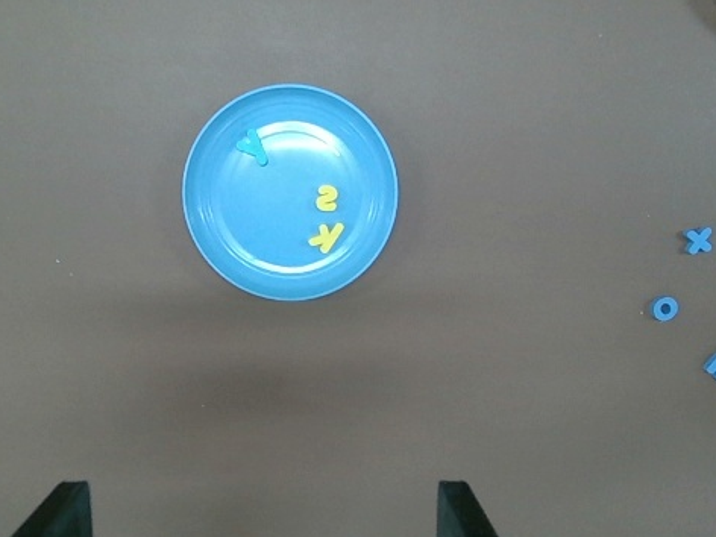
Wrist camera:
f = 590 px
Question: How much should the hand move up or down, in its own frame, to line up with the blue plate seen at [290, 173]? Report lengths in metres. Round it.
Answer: up: 0.12 metres

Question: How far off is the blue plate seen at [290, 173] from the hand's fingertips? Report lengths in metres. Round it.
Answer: 0.42 metres

